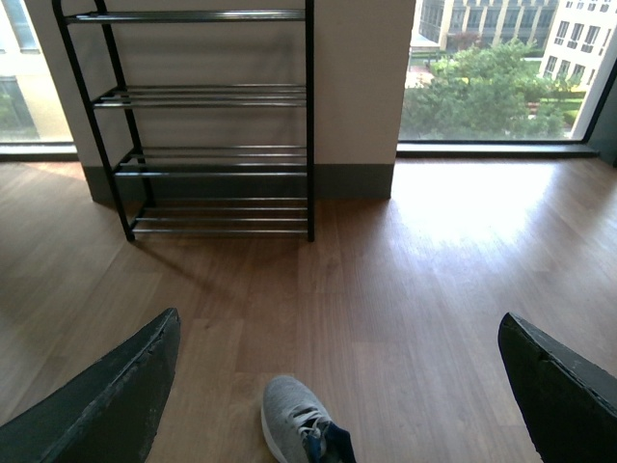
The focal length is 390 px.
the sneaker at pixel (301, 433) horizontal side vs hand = left
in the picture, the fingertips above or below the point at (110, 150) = below
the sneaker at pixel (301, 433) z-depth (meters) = 0.486
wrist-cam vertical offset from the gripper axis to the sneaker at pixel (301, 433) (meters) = down: 0.391
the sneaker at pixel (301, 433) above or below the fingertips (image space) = below
